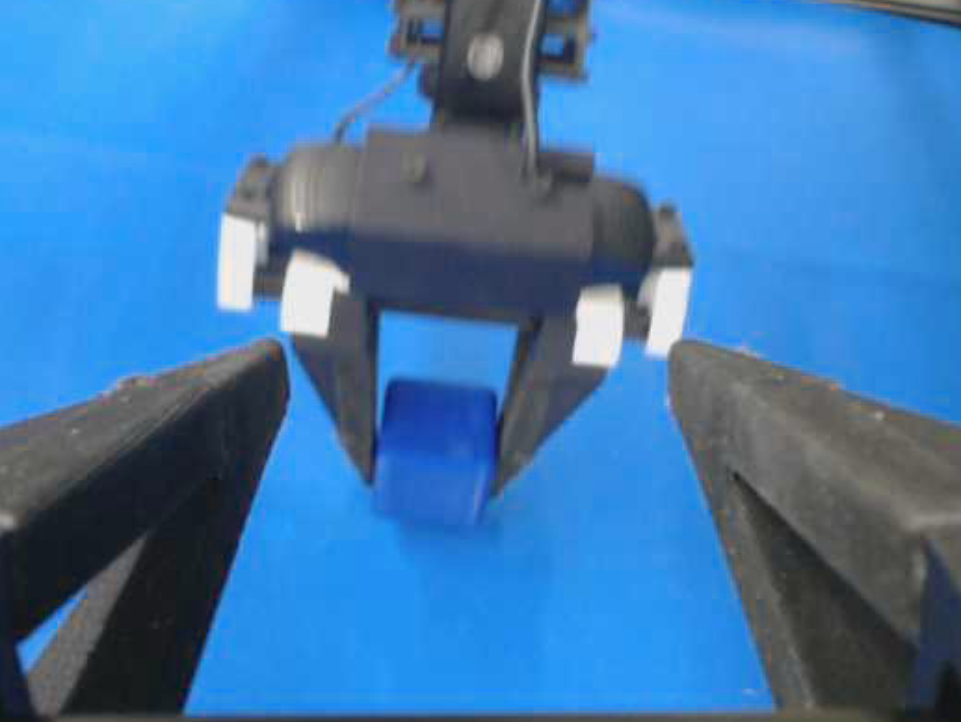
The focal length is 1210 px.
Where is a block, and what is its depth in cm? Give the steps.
Location: (434, 451)
Edge pixels: (427, 524), (447, 383)
Size in the image = √((447 - 427)² + (524 - 383)²) = 142 px
True size ≈ 4.9 cm
Depth = focal length × true size / size in the image = 1210 × 4.9 / 142 = 41.8 cm
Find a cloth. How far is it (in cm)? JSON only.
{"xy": [841, 190], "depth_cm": 63.3}
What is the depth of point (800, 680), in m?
0.117
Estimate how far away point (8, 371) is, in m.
0.465
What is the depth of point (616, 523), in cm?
46.5
